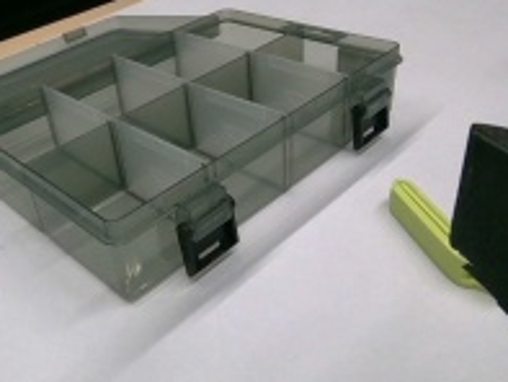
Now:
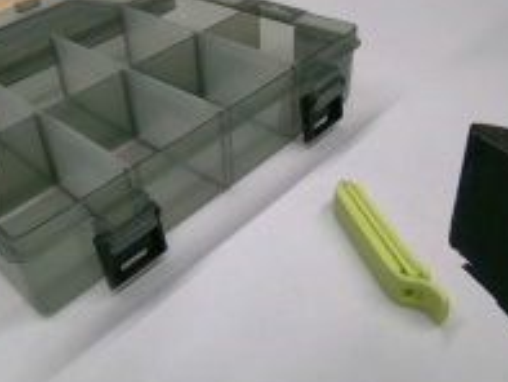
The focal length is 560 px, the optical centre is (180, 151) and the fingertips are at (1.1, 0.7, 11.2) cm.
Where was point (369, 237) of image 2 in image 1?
[430, 228]
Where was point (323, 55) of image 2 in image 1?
[369, 69]
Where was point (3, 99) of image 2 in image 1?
[75, 110]
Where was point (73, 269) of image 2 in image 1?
[153, 259]
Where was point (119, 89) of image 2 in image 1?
[181, 101]
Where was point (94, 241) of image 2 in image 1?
[177, 229]
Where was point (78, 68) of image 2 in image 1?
[138, 85]
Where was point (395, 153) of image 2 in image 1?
[442, 158]
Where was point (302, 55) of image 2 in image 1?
[349, 70]
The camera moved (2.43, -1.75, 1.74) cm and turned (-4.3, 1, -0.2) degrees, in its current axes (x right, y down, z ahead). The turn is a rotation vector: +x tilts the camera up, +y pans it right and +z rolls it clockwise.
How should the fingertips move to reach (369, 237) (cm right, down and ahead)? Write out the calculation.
In image 1: (430, 228)
Lens distortion: small
Corrected for the turn = (430, 228) rotated by (4.3, -1, 0.2) degrees = (416, 186)
Disparity in y = 186 - 237 = -51 px
Pixels from centre = 186 - 151 = 35 px
Depth = (focal length × move down - pixels from centre × move ahead) / disparity = (560 × (-1.75) - 35 × 1.74) / (-51) = (-980 - 60.9) / (-51) = -1040.9 / (-51) = 20.4 cm
Right of the camera = (x - centre x) × depth / focal length = (369 - 180) × 20.4 / 560 = 6.9 cm
Down from the camera = (y - centre y) × depth / focal length = (237 - 151) × 20.4 / 560 = 3.1 cm
Offset = (right, down, depth) - fingertips = (6.9, 3.1, 20.4) - (1.1, 0.7, 11.2) = (5.8, 2.4, 9.2) cm
Between the fingers? no
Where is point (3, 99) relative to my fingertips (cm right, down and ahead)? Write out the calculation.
In image 1: (75, 110)
Lens distortion: small
Corrected for the turn = (75, 110) rotated by (4.3, -1, 0.2) degrees = (64, 67)
Disparity in x = 64 - 3 = 61 px
Pixels from centre = 64 - 180 = -116 px
Depth = (focal length × move right - pixels from centre × move ahead) / disparity = (560 × 2.43 - (-116) × 1.74) / 61 = (1360.8 - (-201.84)) / 61 = 1562.64 / 61 = 25.6 cm
Right of the camera = (x - centre x) × depth / focal length = (3 - 180) × 25.6 / 560 = -8.1 cm
Down from the camera = (y - centre y) × depth / focal length = (99 - 151) × 25.6 / 560 = -2.4 cm
Offset = (right, down, depth) - fingertips = (-8.1, -2.4, 25.6) - (1.1, 0.7, 11.2) = (-9.2, -3.1, 14.4) cm
Between the fingers? no
